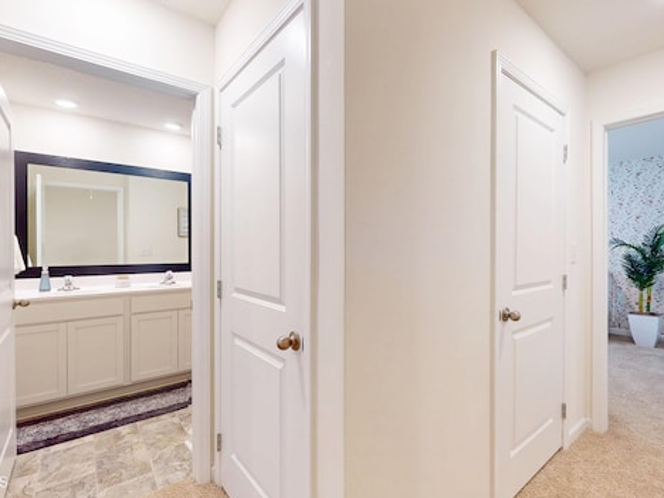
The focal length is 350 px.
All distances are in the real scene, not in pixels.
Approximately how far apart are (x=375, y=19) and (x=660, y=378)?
417 cm

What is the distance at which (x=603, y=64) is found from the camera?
2.23 meters

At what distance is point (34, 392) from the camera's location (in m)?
2.66

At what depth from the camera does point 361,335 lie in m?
1.05

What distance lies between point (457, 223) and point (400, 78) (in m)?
0.57

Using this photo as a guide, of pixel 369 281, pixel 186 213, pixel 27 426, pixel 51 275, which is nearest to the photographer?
pixel 369 281

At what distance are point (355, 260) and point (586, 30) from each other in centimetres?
202

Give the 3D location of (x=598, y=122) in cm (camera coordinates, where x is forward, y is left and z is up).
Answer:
(228, -180, 85)

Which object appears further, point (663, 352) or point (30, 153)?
point (663, 352)

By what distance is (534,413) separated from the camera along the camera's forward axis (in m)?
1.80

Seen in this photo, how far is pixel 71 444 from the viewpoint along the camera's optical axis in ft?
7.65

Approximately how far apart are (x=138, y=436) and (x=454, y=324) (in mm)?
2252

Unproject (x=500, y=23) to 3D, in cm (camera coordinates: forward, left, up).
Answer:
(157, -77, 103)

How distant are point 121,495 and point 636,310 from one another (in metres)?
6.00

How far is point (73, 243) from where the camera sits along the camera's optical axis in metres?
3.23

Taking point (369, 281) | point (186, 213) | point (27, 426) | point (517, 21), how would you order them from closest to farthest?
point (369, 281) < point (517, 21) < point (27, 426) < point (186, 213)

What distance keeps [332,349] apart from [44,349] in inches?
106

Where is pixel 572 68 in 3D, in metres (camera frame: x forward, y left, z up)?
(2.19, -1.56, 1.16)

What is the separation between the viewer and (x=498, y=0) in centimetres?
156

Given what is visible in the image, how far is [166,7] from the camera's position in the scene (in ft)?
5.97

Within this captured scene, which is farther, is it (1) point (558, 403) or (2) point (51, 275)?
(2) point (51, 275)

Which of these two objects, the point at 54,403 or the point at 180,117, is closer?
the point at 54,403

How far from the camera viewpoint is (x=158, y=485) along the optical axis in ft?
6.25
